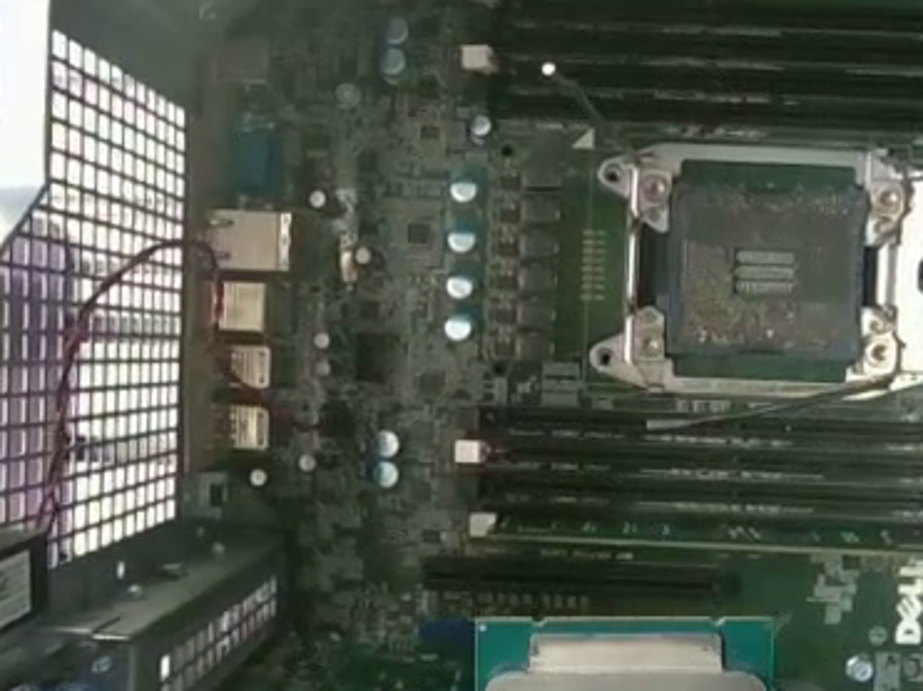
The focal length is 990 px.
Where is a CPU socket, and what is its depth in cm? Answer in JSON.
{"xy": [757, 274], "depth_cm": 30.1}
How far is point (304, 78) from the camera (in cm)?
30.5
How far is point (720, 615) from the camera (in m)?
0.304
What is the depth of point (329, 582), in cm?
30.8
